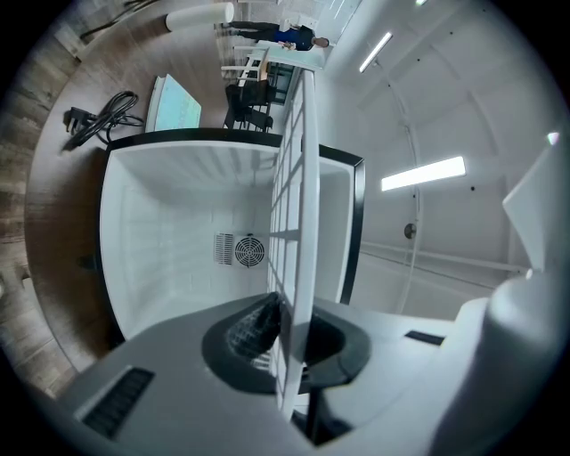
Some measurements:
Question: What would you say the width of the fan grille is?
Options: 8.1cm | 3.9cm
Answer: 8.1cm

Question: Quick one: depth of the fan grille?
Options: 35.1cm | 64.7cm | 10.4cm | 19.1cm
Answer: 35.1cm

